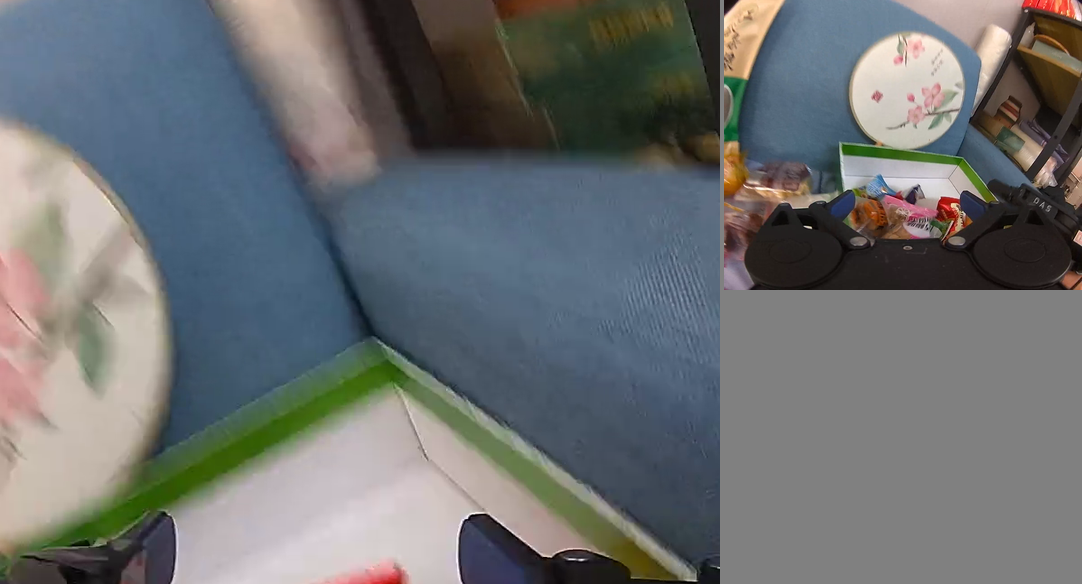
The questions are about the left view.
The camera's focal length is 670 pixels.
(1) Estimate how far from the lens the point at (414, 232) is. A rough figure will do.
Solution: roughly 0.27 m
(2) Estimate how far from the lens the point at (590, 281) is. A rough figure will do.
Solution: roughly 0.17 m
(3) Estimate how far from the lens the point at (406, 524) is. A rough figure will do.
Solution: roughly 0.29 m
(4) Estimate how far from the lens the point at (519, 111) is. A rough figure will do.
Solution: roughly 0.36 m
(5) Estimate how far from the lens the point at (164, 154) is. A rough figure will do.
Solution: roughly 0.31 m
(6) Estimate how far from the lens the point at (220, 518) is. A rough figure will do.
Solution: roughly 0.29 m
